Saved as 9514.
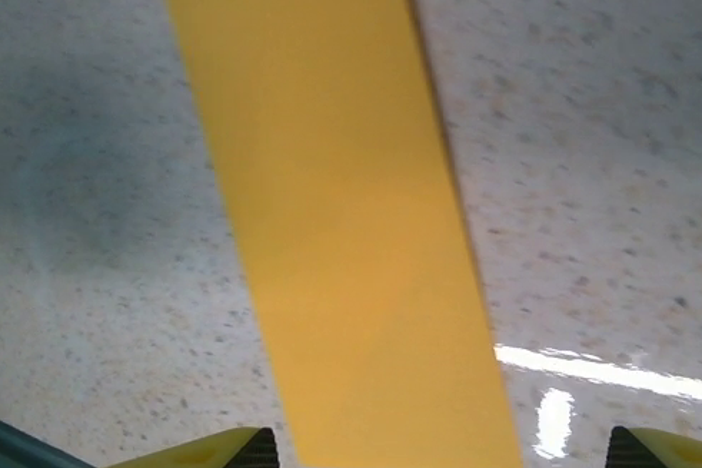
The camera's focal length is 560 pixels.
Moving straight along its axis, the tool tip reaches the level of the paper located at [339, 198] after 0.111 m.
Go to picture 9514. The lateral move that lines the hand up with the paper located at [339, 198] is 0.034 m left.
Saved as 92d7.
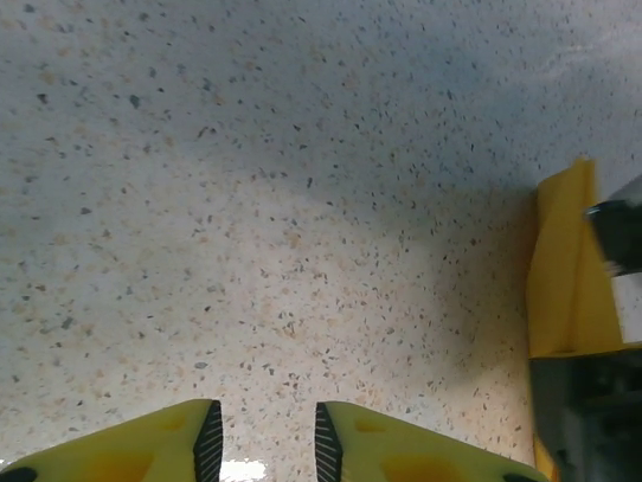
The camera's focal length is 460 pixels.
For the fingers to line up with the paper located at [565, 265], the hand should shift 0.142 m right.
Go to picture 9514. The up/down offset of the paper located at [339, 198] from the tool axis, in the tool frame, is 0.002 m up.
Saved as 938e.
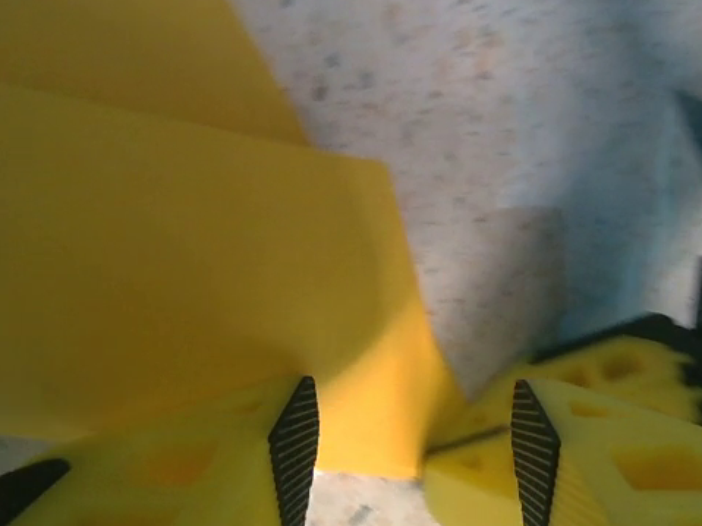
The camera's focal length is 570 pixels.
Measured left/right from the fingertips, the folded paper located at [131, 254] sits 0.043 m left.
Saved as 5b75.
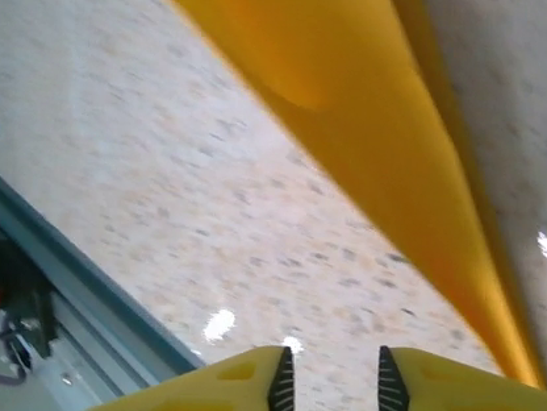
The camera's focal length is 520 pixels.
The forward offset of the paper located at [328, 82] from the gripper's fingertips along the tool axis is 0.073 m.
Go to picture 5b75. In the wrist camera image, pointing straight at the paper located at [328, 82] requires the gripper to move up.
